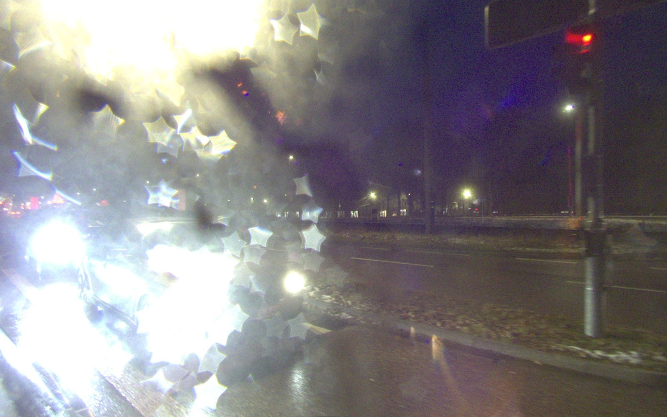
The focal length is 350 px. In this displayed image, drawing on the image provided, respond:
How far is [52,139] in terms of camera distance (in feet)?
85.1

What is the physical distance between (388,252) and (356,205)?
174ft

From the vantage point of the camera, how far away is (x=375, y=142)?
215ft

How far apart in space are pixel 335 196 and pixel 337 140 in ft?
33.4

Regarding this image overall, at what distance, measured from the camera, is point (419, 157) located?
54.3 meters

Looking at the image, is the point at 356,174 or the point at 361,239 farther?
the point at 356,174

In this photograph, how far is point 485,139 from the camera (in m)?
46.8

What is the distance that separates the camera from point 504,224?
25.7m

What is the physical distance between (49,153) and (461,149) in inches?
1858

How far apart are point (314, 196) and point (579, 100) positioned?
6199cm

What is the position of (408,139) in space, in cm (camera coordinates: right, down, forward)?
(1252, -1037, 5448)

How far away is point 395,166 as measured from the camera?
62859mm

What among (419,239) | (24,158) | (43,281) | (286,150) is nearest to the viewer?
(43,281)

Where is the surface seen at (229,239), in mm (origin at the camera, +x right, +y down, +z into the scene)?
(-1522, 486, 5345)

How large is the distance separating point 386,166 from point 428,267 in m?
55.7

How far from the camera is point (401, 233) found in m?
18.9

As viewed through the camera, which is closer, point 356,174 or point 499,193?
point 499,193

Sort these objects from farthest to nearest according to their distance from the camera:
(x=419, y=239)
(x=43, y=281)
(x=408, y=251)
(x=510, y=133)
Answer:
(x=510, y=133)
(x=419, y=239)
(x=408, y=251)
(x=43, y=281)

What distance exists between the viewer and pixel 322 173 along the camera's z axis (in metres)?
66.2

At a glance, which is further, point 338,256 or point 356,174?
point 356,174

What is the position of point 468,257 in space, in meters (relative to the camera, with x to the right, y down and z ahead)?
(4.72, 1.64, 11.64)

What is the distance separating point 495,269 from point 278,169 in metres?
72.9

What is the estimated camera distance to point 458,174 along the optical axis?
5044 cm
